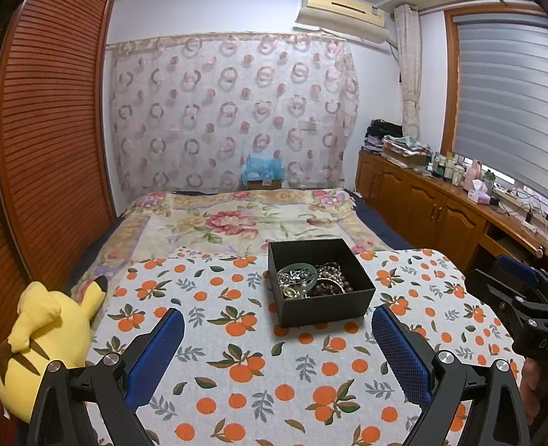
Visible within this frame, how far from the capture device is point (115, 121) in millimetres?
1659

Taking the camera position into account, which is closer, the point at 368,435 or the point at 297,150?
the point at 368,435

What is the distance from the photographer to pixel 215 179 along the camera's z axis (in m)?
2.14

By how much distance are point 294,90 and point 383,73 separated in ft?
3.26

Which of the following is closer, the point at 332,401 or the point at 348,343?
the point at 332,401

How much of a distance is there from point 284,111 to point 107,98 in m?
1.68

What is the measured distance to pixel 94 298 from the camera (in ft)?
1.67

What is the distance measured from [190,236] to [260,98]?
1476mm

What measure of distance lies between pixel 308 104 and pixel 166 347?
223.3 centimetres

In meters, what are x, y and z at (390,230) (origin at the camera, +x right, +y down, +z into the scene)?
(0.637, 0.033, 1.178)

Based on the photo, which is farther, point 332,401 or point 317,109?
point 317,109

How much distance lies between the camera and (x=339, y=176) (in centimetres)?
224.9

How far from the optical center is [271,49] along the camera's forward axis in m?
1.69

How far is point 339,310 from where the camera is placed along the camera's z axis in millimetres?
287

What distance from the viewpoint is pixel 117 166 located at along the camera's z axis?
1.85m

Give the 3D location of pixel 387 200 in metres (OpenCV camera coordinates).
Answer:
(0.985, -0.215, 1.881)

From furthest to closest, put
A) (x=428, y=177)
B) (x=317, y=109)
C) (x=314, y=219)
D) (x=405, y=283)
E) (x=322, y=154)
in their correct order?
(x=322, y=154)
(x=317, y=109)
(x=428, y=177)
(x=314, y=219)
(x=405, y=283)

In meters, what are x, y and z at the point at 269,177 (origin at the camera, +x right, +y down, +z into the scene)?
(-0.040, -0.407, 2.079)

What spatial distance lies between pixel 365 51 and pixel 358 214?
70.29 inches

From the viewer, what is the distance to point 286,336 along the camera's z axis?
278 millimetres

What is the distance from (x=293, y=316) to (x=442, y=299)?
0.936 feet

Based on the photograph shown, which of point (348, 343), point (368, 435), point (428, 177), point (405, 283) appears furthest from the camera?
point (428, 177)

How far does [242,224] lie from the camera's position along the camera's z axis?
116.4 centimetres
